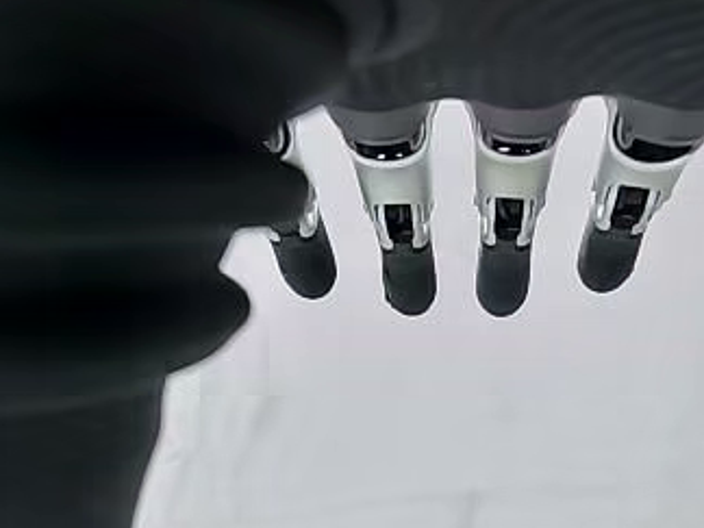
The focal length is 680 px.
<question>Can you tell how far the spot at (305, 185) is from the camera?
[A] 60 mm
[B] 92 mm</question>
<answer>B</answer>
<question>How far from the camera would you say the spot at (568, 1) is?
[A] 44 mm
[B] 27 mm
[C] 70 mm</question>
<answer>C</answer>
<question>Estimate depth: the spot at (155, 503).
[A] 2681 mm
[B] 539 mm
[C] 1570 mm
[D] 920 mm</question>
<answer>C</answer>
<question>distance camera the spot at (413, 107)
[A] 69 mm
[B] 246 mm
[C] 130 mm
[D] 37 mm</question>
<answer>C</answer>
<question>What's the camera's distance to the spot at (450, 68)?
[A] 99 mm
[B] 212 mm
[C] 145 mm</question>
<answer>A</answer>
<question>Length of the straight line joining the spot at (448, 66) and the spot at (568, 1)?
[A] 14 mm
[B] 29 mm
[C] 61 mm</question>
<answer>B</answer>
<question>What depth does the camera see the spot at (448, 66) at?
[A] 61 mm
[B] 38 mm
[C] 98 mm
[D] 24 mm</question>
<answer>C</answer>
